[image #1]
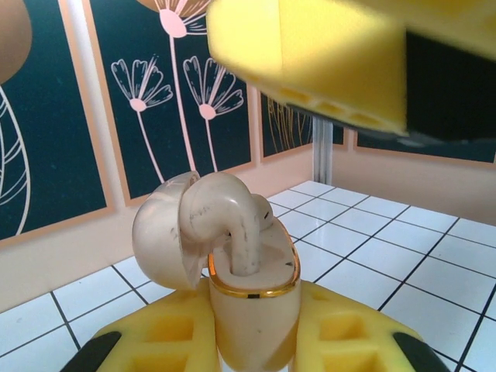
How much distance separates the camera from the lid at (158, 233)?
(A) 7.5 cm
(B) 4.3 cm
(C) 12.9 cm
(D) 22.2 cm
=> A
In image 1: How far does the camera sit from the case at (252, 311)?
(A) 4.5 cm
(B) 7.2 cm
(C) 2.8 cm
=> B
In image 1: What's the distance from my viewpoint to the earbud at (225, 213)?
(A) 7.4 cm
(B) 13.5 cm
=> A
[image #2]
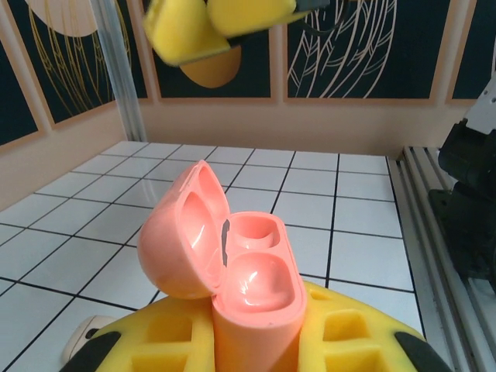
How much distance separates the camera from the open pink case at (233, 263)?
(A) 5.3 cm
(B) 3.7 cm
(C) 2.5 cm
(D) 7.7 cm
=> D
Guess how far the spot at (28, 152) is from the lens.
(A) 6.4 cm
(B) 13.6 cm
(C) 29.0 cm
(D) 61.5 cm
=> D
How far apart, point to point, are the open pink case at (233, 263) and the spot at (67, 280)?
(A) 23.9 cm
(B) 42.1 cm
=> B
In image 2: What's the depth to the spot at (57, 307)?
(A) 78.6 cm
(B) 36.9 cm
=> B
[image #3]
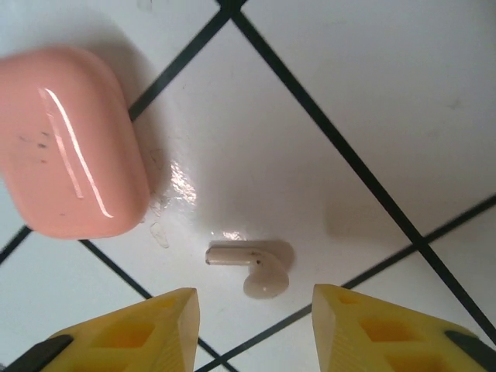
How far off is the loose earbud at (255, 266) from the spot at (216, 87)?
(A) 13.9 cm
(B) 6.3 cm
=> B
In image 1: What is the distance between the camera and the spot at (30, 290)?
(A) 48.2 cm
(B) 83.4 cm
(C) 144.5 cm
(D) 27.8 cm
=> A
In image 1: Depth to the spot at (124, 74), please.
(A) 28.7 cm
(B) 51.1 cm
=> B
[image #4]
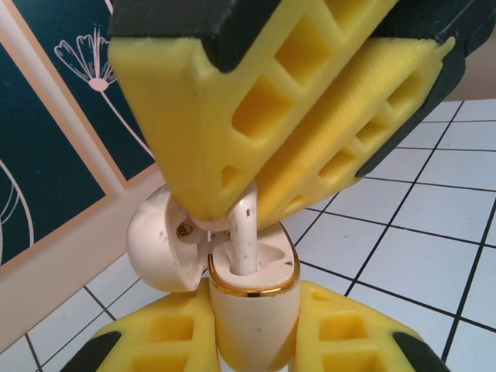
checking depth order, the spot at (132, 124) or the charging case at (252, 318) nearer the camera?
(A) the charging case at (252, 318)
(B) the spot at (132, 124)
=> A
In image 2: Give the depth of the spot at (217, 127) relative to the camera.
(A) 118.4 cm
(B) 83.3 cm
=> B
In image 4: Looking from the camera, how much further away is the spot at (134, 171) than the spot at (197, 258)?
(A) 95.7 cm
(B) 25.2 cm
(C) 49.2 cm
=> C
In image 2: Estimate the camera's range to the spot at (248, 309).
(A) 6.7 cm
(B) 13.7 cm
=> A
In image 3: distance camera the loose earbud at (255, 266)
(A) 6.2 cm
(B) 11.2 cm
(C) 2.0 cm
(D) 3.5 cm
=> B
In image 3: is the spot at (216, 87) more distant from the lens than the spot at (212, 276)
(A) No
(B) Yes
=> A
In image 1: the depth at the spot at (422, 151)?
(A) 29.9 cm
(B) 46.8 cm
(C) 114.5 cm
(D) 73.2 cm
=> D
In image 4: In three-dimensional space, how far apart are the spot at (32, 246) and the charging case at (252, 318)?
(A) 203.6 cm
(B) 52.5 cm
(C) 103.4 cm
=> B
